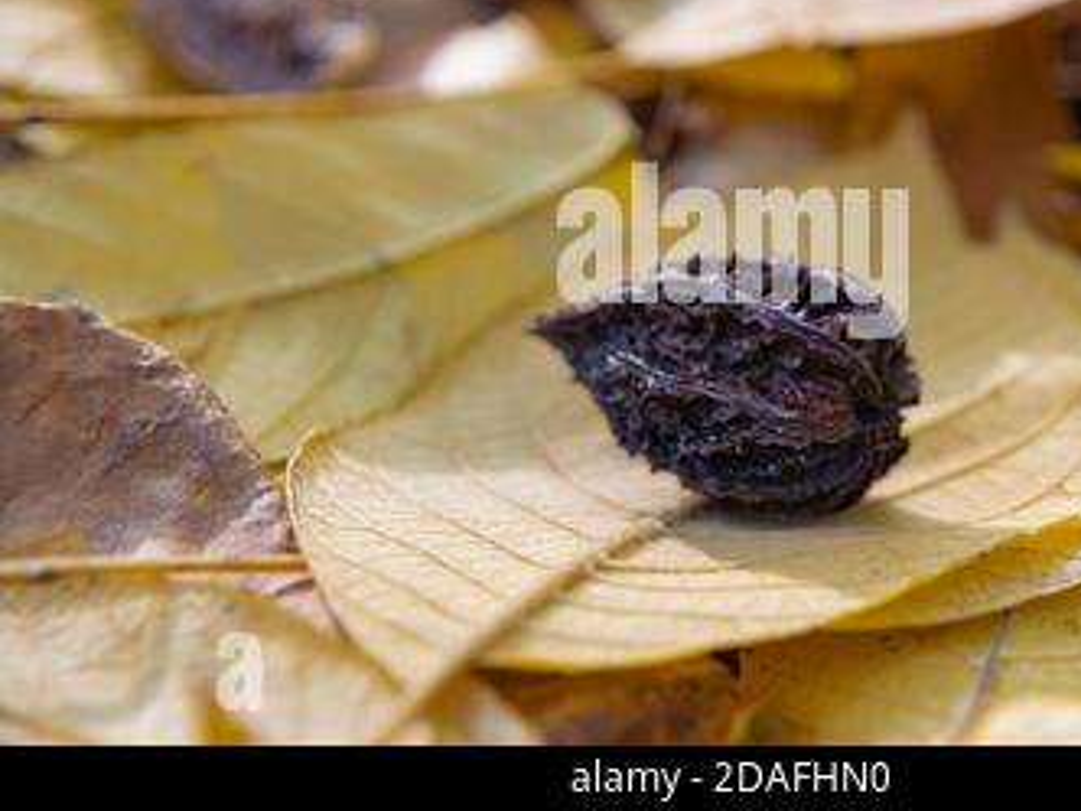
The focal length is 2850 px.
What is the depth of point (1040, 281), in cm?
32.2
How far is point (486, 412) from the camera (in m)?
0.294
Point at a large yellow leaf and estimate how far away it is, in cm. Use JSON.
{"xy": [643, 552], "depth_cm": 26.4}
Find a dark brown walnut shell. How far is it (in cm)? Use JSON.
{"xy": [747, 379], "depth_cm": 27.3}
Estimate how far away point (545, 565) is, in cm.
25.8
